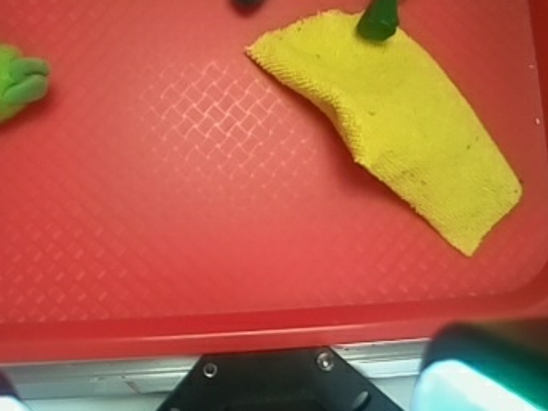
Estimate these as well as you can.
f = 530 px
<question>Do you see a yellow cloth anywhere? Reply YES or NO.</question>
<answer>YES</answer>
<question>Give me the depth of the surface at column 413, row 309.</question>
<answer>11.2 inches</answer>
